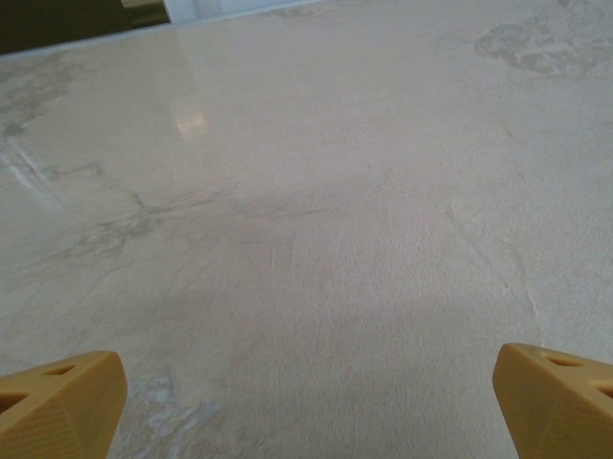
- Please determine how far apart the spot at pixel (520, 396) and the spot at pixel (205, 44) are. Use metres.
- approx. 0.356m
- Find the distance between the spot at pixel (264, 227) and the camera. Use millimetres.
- approx. 197mm
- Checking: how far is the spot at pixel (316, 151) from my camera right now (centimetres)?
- approx. 23.0cm
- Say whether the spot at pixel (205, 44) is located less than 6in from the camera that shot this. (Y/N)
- N
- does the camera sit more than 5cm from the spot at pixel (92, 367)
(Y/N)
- Y
